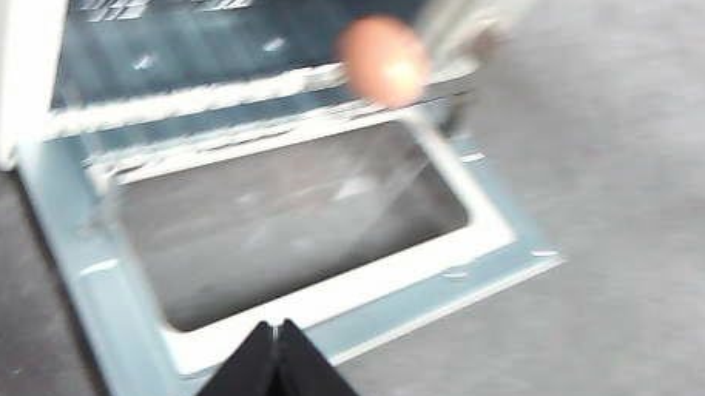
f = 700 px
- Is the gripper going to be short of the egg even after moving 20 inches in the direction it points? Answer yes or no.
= no
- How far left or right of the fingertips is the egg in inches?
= right by 2.5
